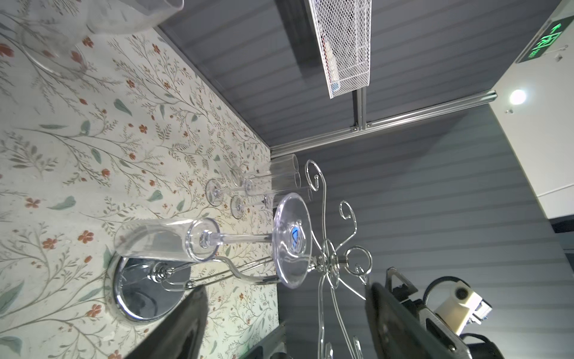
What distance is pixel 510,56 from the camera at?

Roughly 645 mm from the viewpoint.

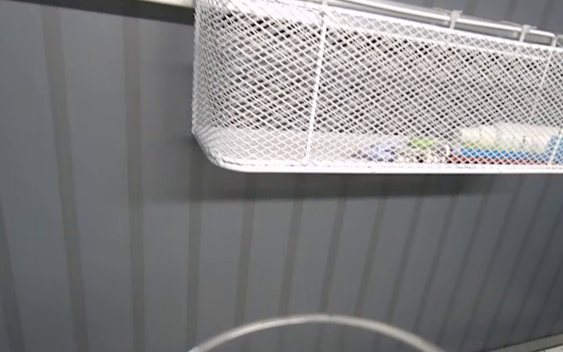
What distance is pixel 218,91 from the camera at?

Roughly 306 mm from the viewpoint.

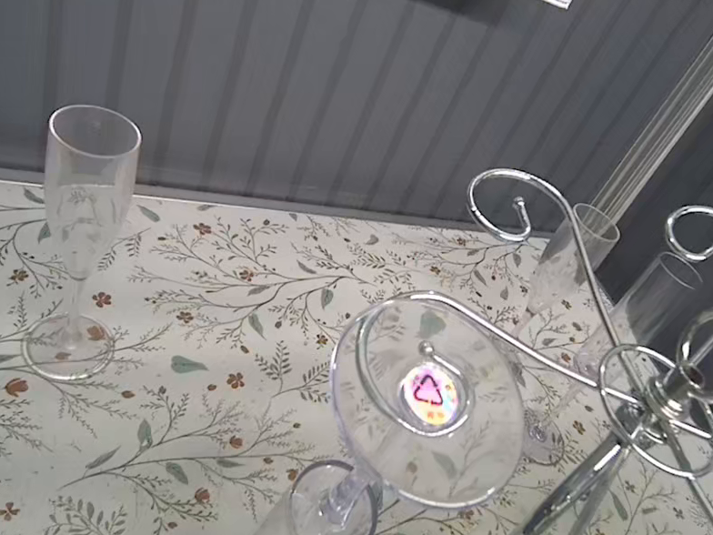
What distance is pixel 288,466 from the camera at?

Roughly 539 mm from the viewpoint.

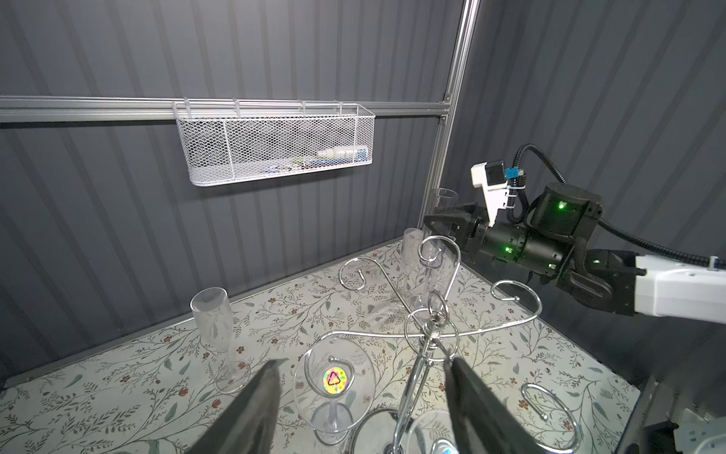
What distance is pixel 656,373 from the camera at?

Roughly 592 mm from the viewpoint.

